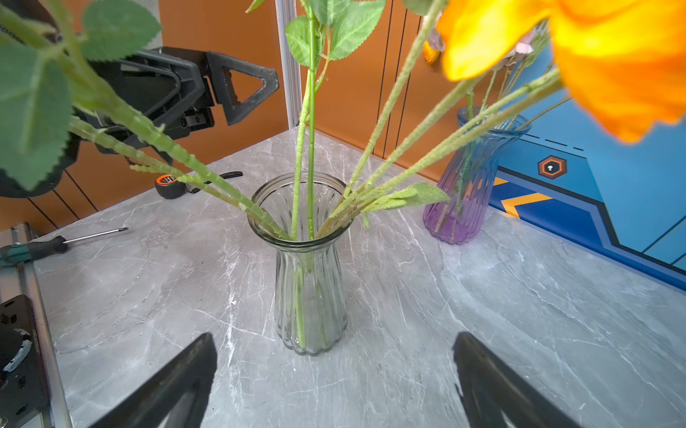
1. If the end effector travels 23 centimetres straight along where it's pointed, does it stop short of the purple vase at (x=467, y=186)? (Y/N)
Y.
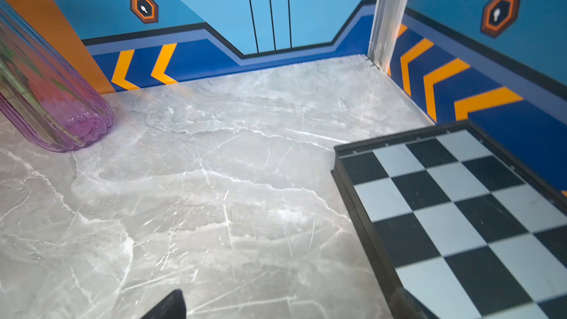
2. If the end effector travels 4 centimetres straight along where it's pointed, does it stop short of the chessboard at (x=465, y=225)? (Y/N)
Y.
